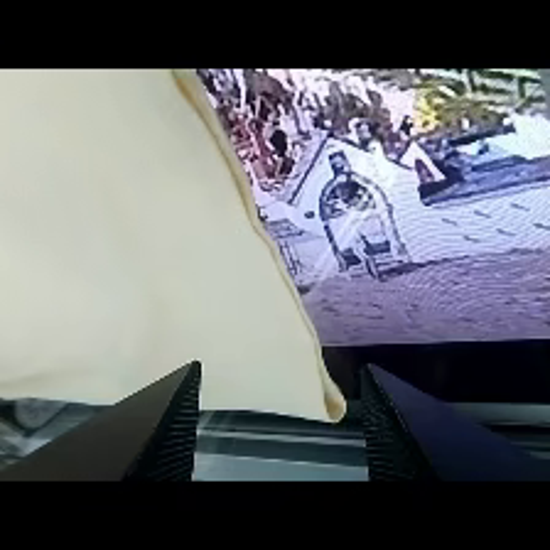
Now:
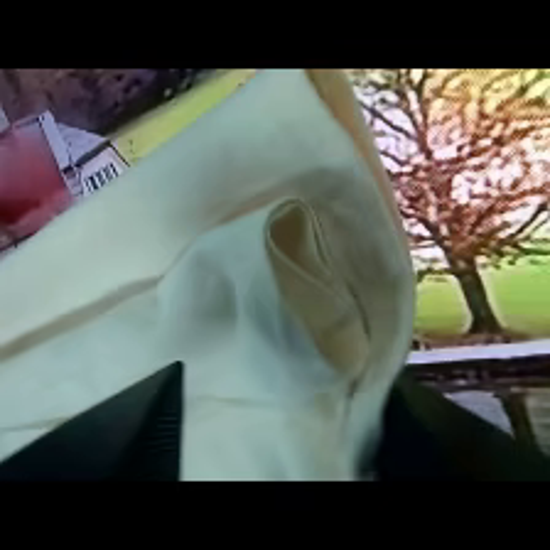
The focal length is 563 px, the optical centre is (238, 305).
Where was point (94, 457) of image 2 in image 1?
on the gripper
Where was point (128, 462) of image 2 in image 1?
on the gripper
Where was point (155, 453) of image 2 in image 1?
on the gripper
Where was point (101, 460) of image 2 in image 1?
on the gripper
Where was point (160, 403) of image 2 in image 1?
on the gripper
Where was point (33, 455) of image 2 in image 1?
on the gripper
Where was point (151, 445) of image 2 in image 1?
on the gripper
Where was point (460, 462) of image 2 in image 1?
on the gripper
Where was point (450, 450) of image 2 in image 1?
on the gripper
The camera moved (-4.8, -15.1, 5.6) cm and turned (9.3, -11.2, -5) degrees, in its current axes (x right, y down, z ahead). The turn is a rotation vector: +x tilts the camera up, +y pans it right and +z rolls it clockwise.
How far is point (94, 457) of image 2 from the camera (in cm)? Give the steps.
In image 1: it moves with the camera, so can't triangulate
Depth ≈ 11.8 cm
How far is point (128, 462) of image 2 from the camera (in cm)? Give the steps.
In image 1: it moves with the camera, so can't triangulate
Depth ≈ 13.4 cm
